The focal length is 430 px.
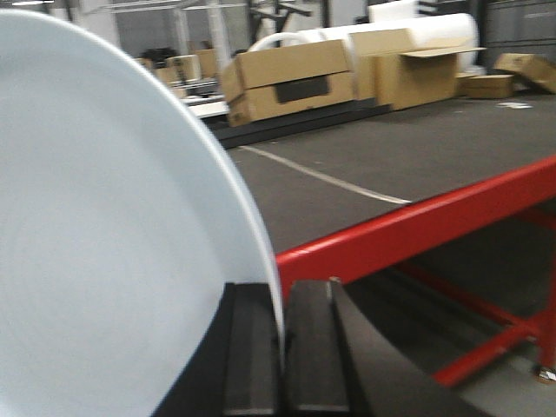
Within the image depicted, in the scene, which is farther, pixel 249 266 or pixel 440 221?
pixel 440 221

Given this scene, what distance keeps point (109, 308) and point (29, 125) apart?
0.071 metres

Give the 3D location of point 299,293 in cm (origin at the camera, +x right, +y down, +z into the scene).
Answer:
(0.5, 2.4, 10.3)

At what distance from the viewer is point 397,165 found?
990 millimetres

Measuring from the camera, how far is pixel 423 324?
2.394 metres

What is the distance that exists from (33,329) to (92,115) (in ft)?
0.283

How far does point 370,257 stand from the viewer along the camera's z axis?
796mm

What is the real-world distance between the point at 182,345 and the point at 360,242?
66.1 centimetres

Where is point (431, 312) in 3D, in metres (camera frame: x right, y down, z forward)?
(0.872, 0.680, 2.484)

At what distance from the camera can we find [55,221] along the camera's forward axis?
0.156 meters

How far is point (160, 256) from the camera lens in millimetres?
151

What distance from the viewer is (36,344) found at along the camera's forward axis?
0.540 ft

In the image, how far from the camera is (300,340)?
0.089 m

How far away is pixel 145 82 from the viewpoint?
0.115 m

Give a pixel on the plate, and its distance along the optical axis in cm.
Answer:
(112, 243), 15.9 cm

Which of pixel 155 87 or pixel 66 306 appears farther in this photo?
pixel 66 306

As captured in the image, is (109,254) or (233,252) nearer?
(233,252)

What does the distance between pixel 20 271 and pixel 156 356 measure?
0.207 feet
